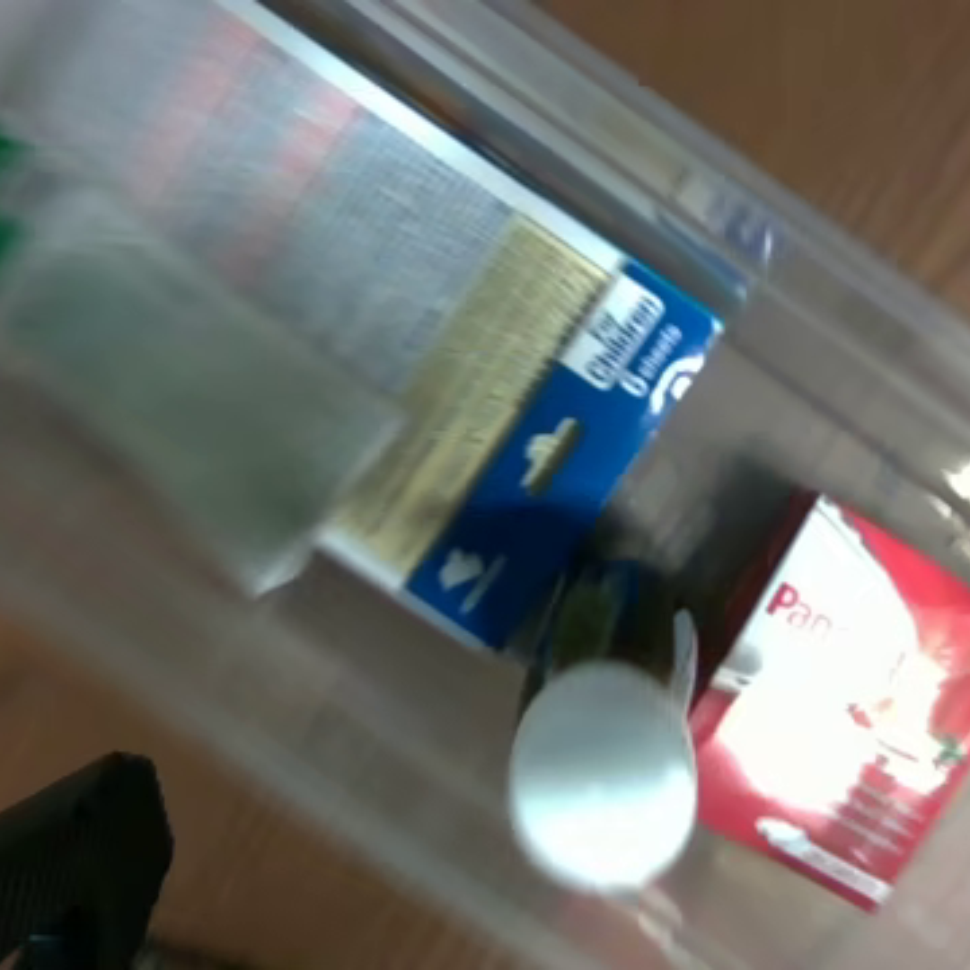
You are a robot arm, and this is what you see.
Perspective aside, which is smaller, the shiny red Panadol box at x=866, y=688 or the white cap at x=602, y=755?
The white cap
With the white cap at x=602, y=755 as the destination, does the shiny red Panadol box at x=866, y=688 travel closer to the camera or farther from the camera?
Closer
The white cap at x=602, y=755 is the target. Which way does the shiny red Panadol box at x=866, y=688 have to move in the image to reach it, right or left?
Left
